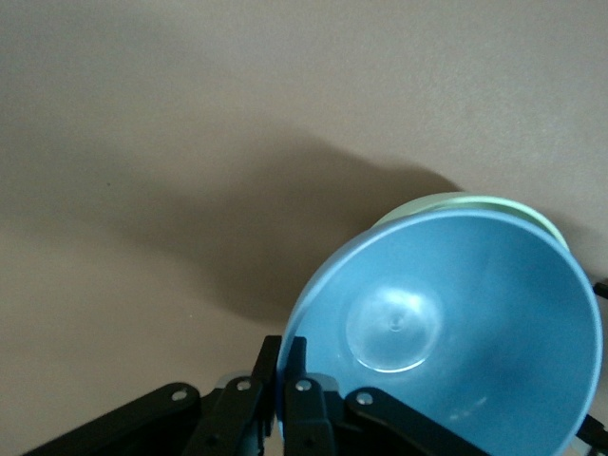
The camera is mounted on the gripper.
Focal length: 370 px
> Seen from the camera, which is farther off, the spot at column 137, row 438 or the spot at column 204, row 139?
spot at column 204, row 139
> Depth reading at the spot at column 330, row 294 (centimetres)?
17.8
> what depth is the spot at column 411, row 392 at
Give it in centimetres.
19.7
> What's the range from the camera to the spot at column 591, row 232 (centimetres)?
25.0
